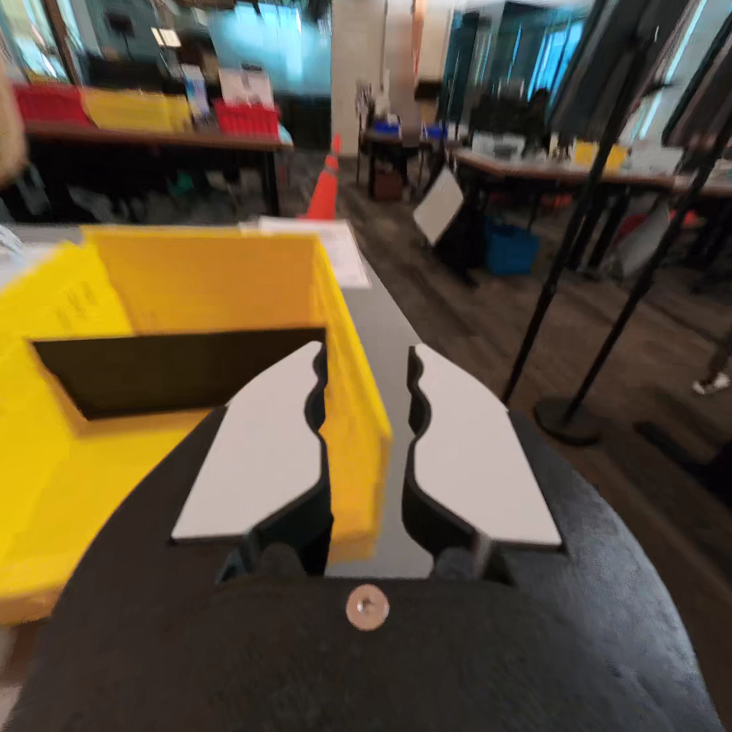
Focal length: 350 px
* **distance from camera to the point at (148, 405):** 0.274 m
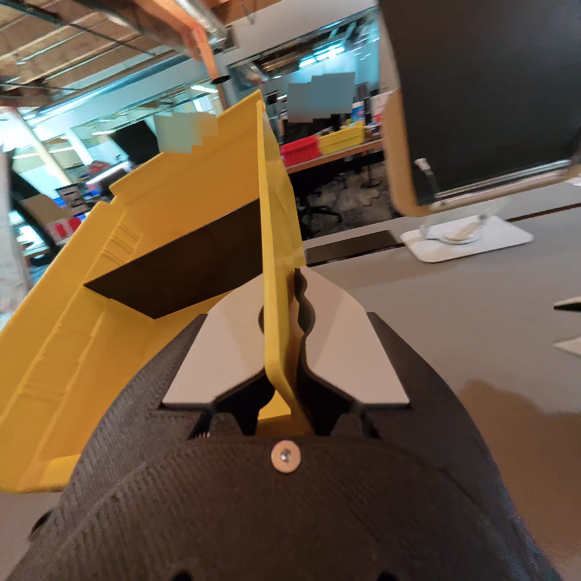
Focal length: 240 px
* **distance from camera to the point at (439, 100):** 0.435 m
